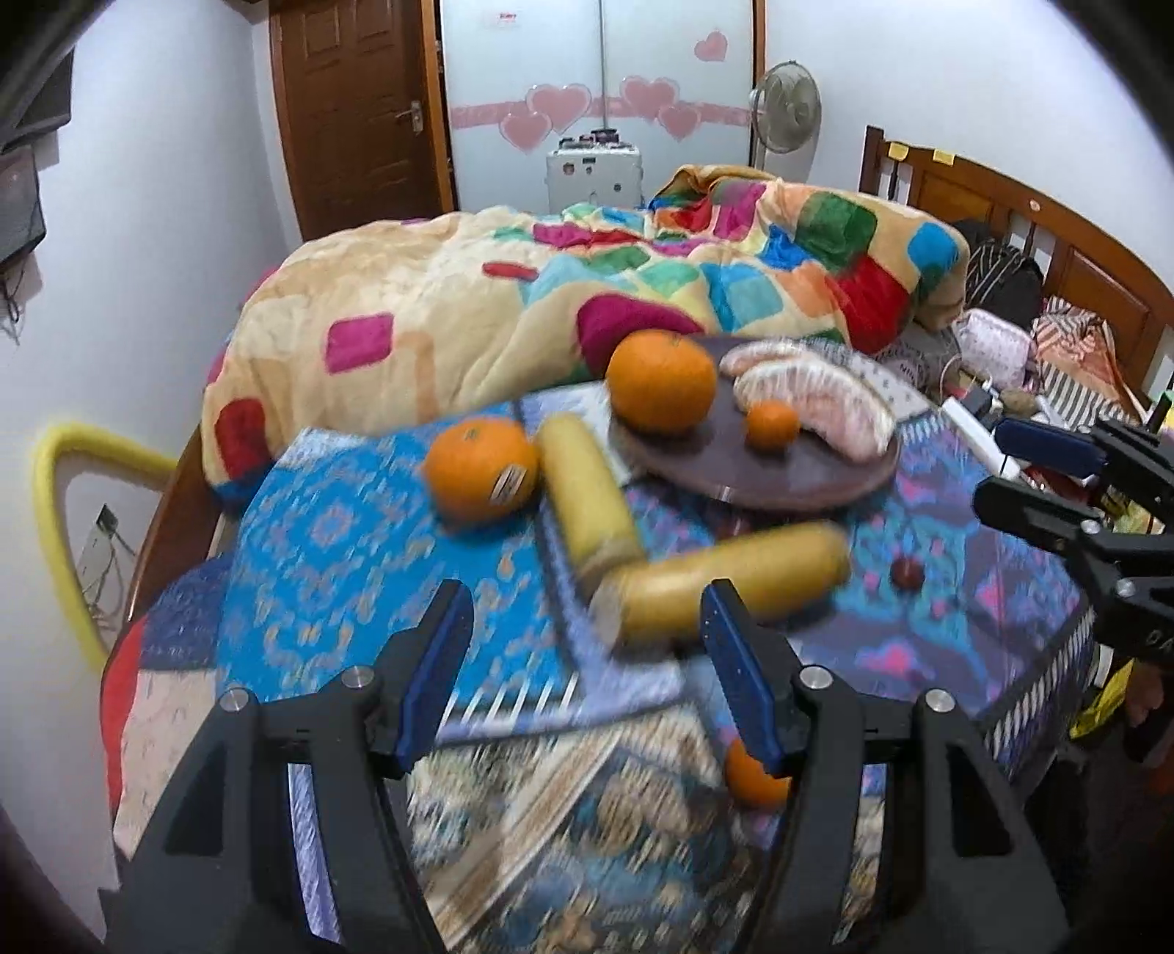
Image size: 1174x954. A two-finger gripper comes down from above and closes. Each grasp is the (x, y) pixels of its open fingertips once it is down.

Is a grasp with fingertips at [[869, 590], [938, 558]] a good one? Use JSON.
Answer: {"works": true}

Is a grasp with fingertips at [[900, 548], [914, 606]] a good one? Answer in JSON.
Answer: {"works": true}

